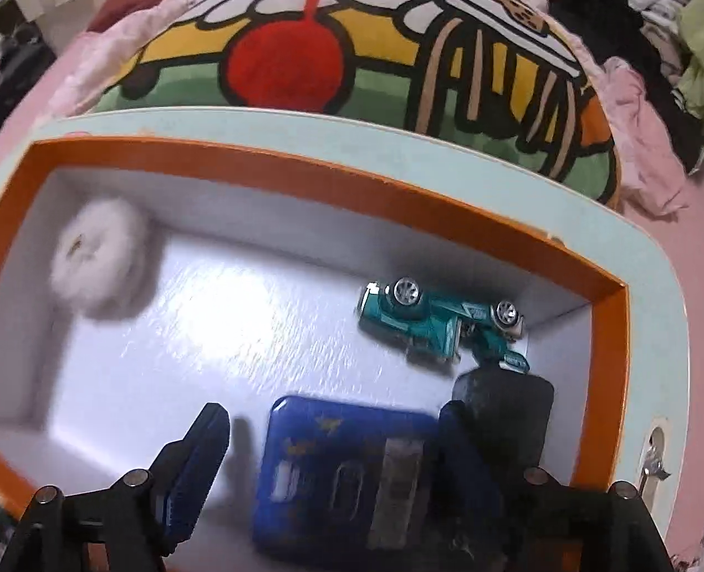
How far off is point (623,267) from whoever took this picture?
0.184 m
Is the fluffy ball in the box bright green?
No, it's white.
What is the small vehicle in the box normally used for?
Playing with, as a toy.
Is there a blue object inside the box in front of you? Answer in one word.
Yes
